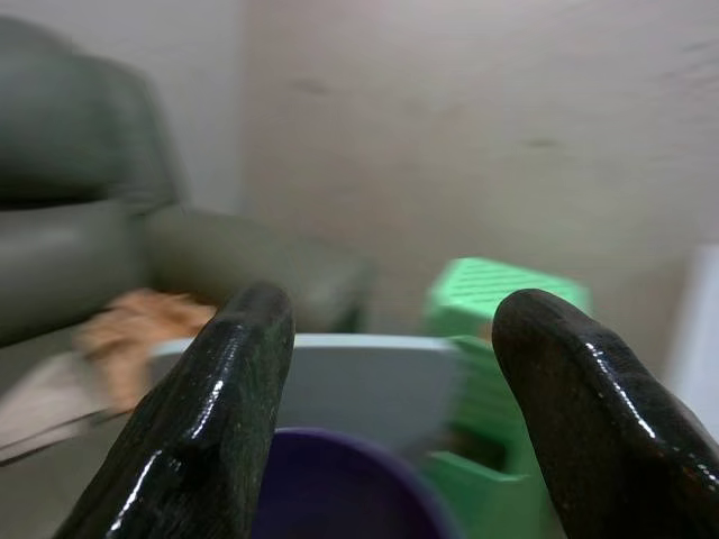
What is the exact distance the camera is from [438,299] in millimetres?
820

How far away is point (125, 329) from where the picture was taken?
83.1 cm

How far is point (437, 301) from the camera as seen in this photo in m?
0.82

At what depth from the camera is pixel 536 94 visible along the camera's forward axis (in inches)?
37.23

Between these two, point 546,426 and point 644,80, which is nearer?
point 546,426

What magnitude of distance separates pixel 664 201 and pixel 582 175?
0.509 ft

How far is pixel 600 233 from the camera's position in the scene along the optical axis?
3.060ft

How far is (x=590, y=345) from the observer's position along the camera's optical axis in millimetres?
71

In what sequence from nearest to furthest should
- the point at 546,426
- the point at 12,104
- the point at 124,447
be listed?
the point at 124,447 < the point at 546,426 < the point at 12,104

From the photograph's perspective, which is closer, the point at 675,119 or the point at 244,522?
the point at 244,522

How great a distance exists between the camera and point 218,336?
72 millimetres

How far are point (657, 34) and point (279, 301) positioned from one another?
101.6 centimetres

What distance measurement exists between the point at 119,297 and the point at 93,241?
124mm

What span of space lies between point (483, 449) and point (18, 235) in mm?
967

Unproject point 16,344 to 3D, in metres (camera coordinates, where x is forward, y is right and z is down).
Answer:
(0.833, -0.639, 0.143)

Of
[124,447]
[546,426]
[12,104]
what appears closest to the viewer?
[124,447]

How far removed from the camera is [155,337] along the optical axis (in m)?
0.83

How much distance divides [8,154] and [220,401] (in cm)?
100.7

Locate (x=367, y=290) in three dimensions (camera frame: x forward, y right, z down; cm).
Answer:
(90.6, 0.9, 4.7)

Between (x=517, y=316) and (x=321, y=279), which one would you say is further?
(x=321, y=279)

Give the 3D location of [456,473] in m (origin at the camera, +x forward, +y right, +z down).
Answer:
(0.869, 0.179, 0.397)

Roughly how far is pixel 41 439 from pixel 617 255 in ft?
3.45

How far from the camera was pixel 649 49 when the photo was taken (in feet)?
2.75
